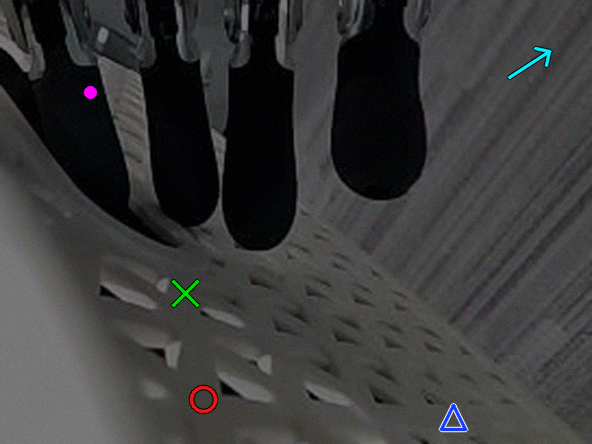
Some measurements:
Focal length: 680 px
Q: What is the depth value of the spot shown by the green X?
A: 8.4 cm.
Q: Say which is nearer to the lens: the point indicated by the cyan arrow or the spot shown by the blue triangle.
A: The spot shown by the blue triangle, by the look of it.
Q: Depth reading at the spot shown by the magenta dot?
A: The spot shown by the magenta dot sits about 11.0 cm away.
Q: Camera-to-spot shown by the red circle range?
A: Around 6.6 cm.
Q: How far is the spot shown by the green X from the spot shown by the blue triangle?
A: They're about 4.8 cm apart.
